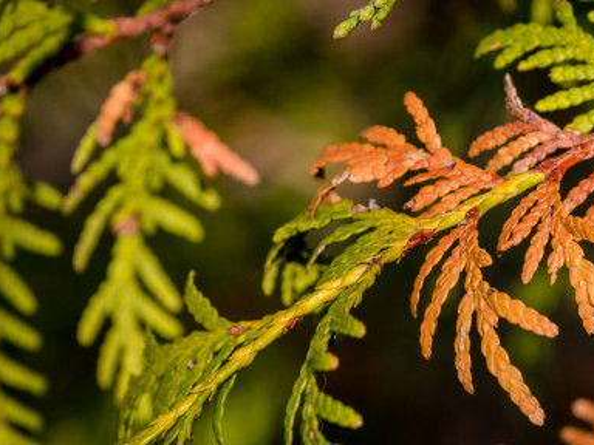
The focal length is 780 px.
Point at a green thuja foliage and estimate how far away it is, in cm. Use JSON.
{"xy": [133, 221], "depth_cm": 17.0}
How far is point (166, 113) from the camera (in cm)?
17.0
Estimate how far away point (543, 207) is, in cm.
13.9
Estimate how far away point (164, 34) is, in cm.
17.0
